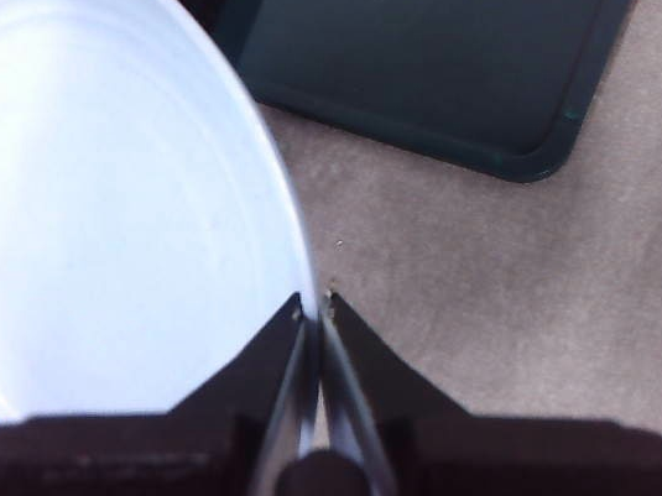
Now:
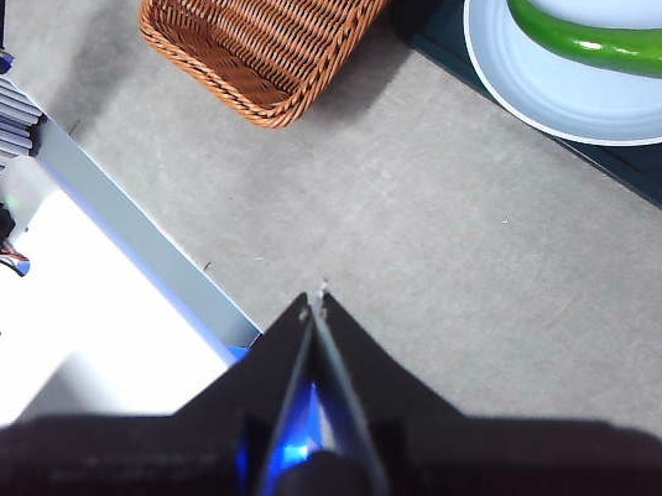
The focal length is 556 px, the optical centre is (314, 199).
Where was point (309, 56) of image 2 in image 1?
hidden
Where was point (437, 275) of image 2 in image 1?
hidden
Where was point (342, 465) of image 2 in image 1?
on the gripper
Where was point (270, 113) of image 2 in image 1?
hidden
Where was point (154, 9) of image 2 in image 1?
out of view
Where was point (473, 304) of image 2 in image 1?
hidden
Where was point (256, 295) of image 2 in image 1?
hidden
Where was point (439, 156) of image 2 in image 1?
hidden
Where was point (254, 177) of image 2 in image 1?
hidden
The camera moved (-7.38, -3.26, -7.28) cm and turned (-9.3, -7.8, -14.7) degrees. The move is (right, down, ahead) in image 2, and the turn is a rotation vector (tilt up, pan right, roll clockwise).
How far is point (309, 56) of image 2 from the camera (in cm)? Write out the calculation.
Match in image 1: hidden, so can't triangulate
Estimated depth ≈ 45.7 cm
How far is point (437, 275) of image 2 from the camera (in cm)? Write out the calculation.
Match in image 1: hidden, so can't triangulate
Estimated depth ≈ 39.2 cm
